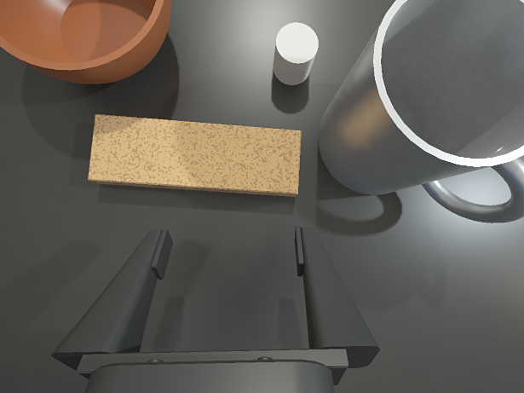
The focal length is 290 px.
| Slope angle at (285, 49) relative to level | 0° |
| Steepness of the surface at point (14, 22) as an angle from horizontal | 70° |
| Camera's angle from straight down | 6° |
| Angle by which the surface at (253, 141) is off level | 0° |
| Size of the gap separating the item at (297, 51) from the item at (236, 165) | 0.04 m |
